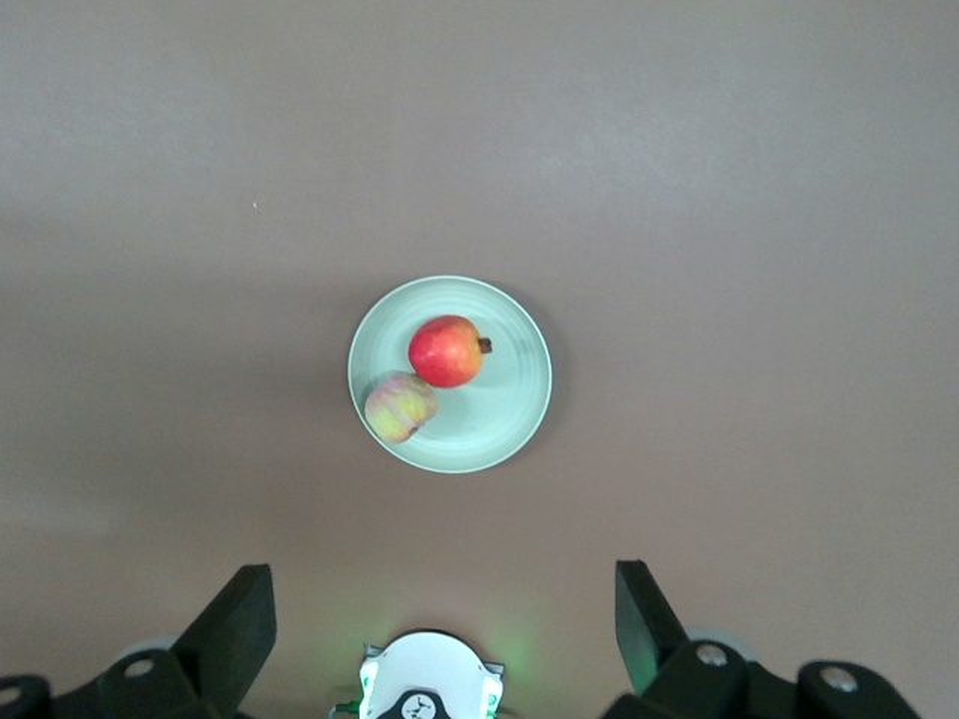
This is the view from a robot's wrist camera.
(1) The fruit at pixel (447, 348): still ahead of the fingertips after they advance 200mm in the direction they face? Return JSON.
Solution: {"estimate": true}
